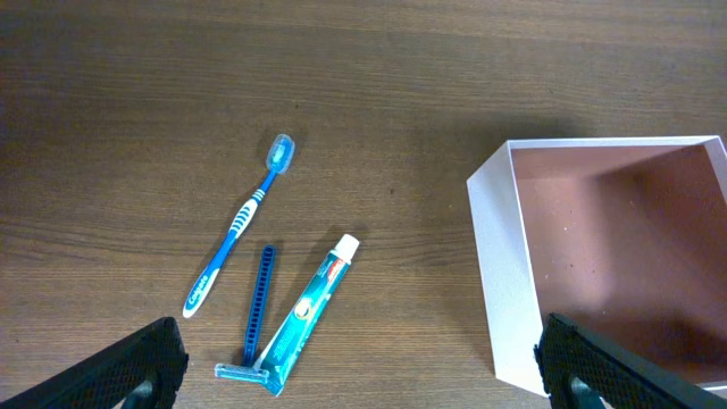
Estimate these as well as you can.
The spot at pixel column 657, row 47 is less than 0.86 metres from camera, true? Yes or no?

yes

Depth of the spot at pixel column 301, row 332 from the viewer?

approximately 0.310 metres

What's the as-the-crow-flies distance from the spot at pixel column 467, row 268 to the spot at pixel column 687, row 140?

approximately 0.220 metres

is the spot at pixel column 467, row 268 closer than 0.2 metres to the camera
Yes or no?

no

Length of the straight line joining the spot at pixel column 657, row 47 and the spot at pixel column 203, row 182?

approximately 0.565 metres

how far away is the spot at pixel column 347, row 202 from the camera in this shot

approximately 0.366 metres

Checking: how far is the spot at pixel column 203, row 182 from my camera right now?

approximately 0.360 metres

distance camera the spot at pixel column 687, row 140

approximately 0.316 metres

